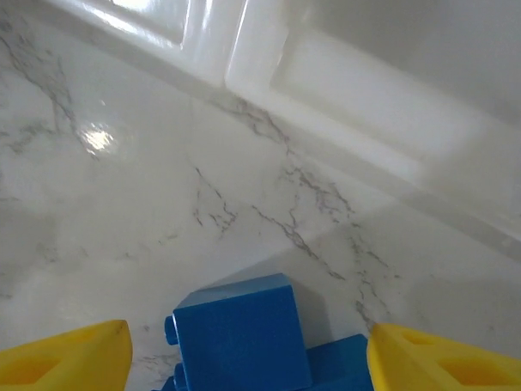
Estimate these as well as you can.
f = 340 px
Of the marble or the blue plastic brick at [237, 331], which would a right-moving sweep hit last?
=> The blue plastic brick
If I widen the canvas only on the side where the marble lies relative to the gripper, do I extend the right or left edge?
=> Left
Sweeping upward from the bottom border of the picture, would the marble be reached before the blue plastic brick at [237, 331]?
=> No
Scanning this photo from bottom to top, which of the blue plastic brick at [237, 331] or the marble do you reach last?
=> The marble
